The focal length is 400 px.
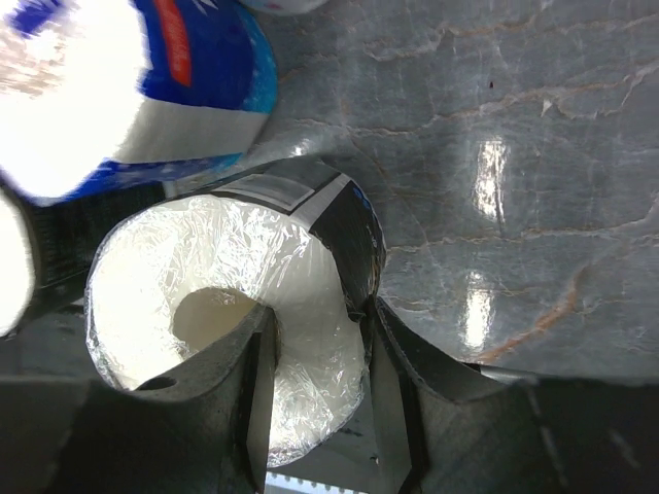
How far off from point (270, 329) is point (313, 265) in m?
0.023

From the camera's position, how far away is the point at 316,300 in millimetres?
127

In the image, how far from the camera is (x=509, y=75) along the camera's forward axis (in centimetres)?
20.0

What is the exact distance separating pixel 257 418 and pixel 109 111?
11.5 cm

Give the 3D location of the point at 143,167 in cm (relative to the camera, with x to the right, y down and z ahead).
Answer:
(-7.5, -3.3, 16.4)

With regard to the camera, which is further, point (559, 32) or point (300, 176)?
point (559, 32)

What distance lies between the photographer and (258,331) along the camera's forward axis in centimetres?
10.5

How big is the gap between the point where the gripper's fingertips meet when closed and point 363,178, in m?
0.107

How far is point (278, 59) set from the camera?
0.748 feet

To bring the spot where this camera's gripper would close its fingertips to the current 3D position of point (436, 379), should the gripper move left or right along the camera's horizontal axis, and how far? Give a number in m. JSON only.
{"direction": "right", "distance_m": 0.022}

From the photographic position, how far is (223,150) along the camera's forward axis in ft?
0.705

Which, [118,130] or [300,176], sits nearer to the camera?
[118,130]

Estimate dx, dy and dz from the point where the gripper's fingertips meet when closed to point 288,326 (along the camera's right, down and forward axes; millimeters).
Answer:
(-11, 5, -19)

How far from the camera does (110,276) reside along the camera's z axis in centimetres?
13.5

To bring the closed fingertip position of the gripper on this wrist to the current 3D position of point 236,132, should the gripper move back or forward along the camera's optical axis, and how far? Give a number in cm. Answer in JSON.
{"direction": "forward", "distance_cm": 6.1}

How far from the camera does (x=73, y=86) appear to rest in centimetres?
13.9

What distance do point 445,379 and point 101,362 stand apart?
0.404 ft

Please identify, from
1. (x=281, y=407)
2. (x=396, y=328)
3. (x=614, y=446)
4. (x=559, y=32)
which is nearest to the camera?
(x=614, y=446)

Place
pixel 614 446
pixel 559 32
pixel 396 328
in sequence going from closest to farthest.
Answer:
pixel 614 446 → pixel 396 328 → pixel 559 32

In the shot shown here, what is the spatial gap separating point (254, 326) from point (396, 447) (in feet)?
0.156

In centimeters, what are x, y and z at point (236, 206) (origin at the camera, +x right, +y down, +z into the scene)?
(-2.8, -1.3, 12.2)

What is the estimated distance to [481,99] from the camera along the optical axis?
20.6 centimetres

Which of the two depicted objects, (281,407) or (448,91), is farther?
(448,91)

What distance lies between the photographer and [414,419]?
6.9 centimetres

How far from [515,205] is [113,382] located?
20.5 centimetres

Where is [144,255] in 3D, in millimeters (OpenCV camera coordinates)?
(-60, 3, 131)

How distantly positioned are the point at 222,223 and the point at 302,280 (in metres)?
0.030
